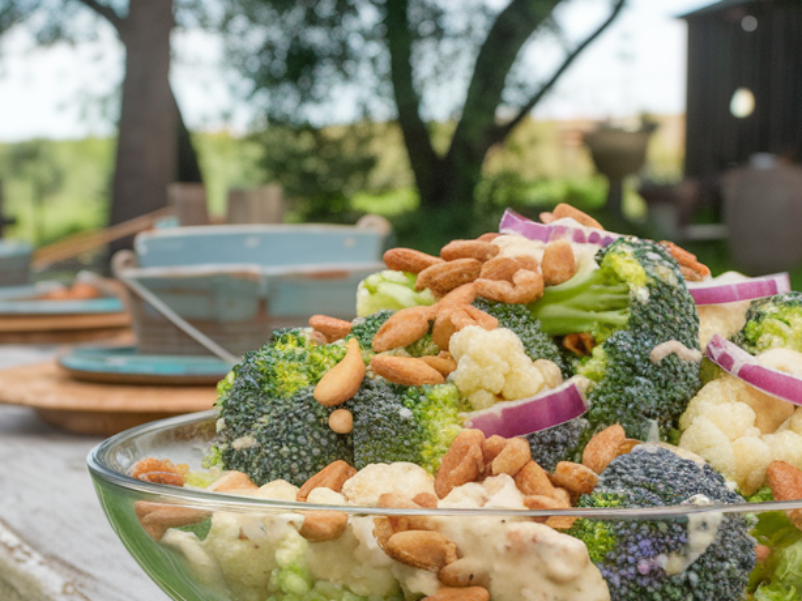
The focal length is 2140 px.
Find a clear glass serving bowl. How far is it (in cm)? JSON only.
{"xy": [544, 595], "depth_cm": 62.4}
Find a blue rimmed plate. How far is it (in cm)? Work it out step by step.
Location: (140, 367)
Edges: (58, 362), (225, 373)
Apparent size = √((225 − 58)² + (373 − 362)²) = 167 px
Real size ≈ 10.4 cm
Depth = focal length × real size ÷ apparent size = 2140 × 10.4 ÷ 167 = 133.3 cm
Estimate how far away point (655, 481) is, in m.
0.66
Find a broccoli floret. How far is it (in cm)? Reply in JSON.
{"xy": [666, 557], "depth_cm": 62.9}
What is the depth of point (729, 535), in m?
0.64
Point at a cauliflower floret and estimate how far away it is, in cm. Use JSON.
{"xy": [756, 426], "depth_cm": 72.3}
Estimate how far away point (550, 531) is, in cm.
62.4
